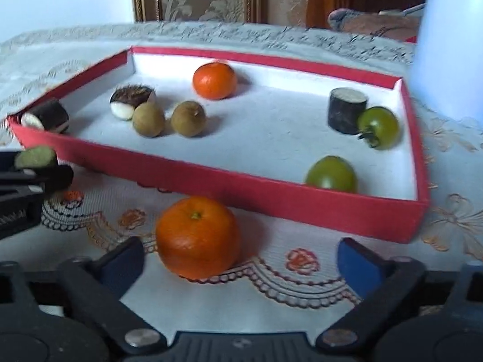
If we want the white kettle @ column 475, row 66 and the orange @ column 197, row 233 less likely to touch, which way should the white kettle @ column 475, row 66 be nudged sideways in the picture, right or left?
Right
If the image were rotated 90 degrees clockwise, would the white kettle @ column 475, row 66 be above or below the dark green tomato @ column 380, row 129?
Below
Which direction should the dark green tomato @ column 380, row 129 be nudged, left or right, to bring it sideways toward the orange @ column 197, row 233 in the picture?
Left
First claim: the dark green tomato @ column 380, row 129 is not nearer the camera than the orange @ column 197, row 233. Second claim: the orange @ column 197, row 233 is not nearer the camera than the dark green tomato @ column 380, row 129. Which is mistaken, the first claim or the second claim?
The second claim
